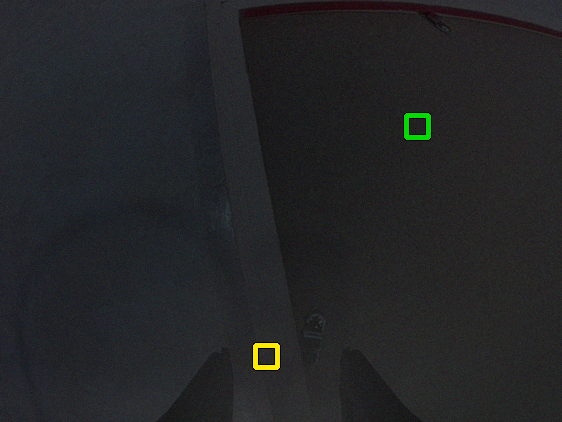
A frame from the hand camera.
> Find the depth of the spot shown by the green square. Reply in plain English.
Looking through the camera, the spot shown by the green square is about 0.133 meters away.
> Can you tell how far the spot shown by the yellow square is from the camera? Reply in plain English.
Looking through the camera, the spot shown by the yellow square is about 0.111 meters away.
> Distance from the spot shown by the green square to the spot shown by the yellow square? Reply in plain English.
As the crow flies, the spot shown by the yellow square to the spot shown by the green square is 0.120 meters.
